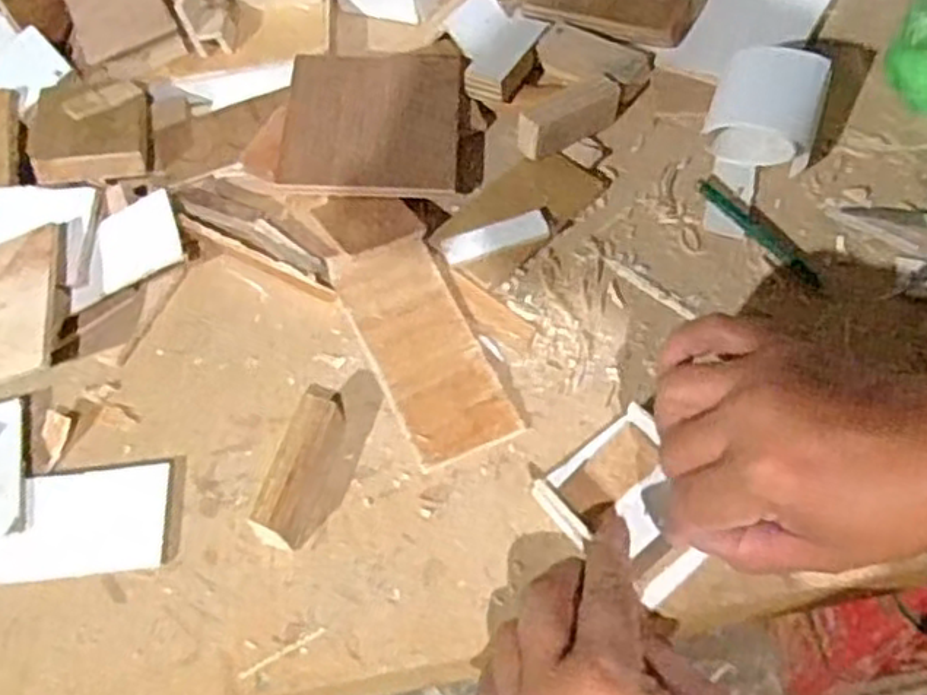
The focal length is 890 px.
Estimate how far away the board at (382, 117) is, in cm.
53.0
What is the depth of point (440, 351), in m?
0.453
